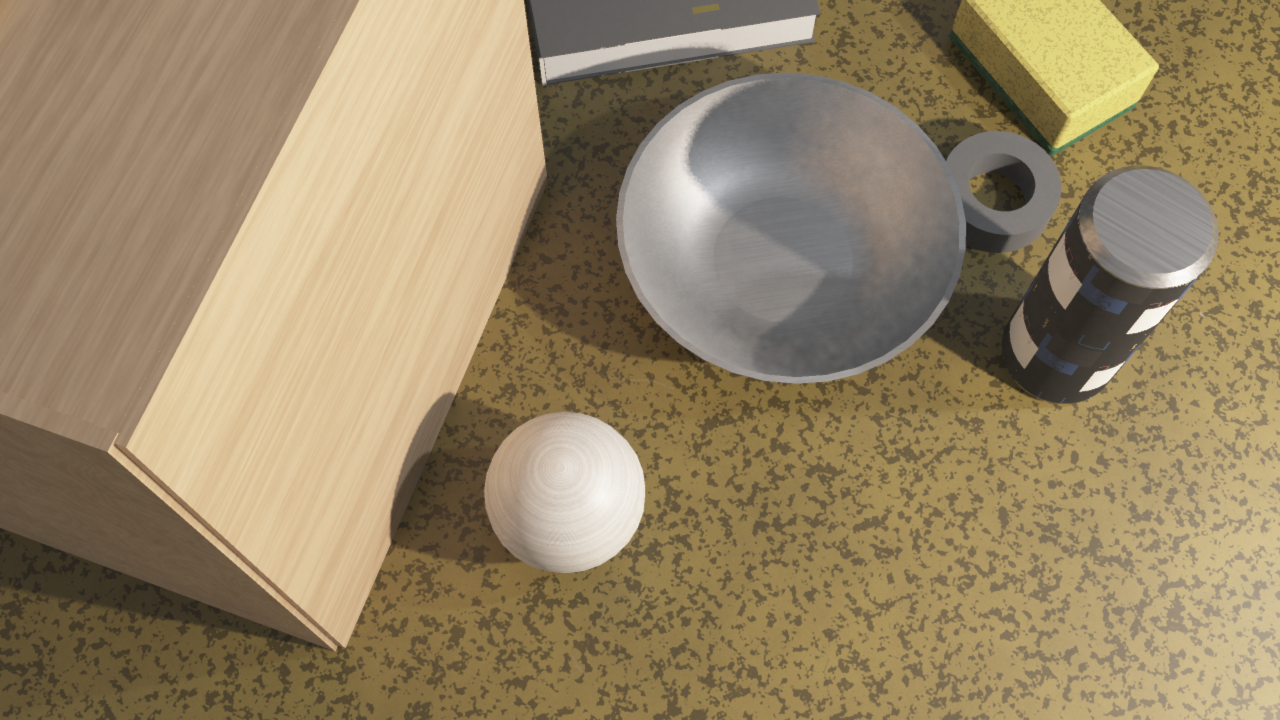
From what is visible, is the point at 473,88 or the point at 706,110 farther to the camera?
the point at 706,110

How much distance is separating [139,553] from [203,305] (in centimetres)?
19.6

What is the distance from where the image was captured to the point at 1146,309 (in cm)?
53.9

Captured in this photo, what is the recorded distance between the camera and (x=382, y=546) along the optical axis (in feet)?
1.988

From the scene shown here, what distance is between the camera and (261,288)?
39.6 cm

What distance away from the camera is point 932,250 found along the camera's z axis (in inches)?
25.27

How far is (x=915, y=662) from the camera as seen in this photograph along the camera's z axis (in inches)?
23.50

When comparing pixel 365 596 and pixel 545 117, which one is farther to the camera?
pixel 545 117

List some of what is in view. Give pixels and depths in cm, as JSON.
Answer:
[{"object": "ball", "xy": [564, 492], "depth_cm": 55.6}, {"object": "can", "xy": [1108, 282], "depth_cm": 52.9}]

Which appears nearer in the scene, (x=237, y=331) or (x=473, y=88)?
(x=237, y=331)

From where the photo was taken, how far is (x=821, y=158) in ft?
2.221

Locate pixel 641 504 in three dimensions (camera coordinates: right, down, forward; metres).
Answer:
(0.001, 0.061, 0.581)

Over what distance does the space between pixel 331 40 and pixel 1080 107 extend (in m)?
0.400

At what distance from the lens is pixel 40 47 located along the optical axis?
0.392m

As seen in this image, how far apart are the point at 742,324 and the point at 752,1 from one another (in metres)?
0.171

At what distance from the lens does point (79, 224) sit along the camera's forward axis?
0.371m

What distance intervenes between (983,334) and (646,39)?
0.220m

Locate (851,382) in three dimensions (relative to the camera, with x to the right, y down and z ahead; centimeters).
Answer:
(9.9, 1.1, 64.6)
